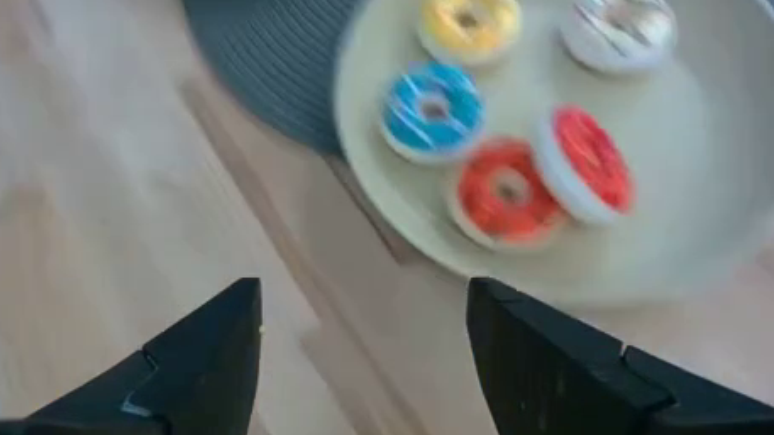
Question: How far does the arm still need to advance before the fingertips are even with the beige plate at [734, 166]? Measure in cm. Return JSON.
Answer: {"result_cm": 13.5}

Question: Would the gripper have to move left or right to meet the beige plate at [734, 166]? Return JSON.
Answer: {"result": "right"}

